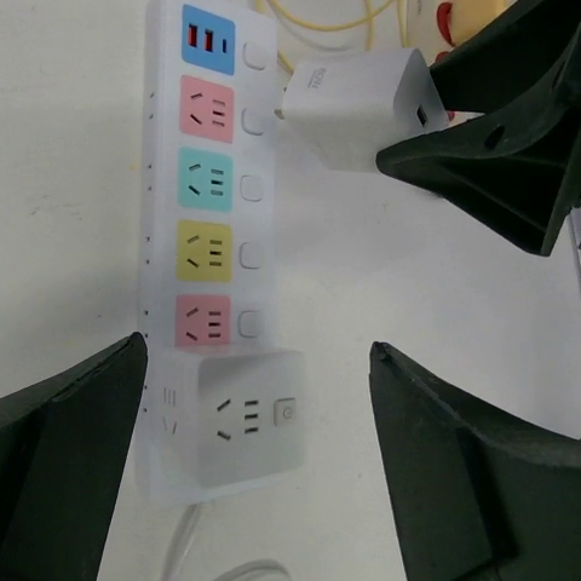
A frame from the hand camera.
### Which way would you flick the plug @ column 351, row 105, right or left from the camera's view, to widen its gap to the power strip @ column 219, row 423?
right

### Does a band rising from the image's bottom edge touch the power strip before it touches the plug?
yes

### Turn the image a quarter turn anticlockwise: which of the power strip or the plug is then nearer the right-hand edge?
the power strip

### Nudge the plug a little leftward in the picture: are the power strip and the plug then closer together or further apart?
closer together

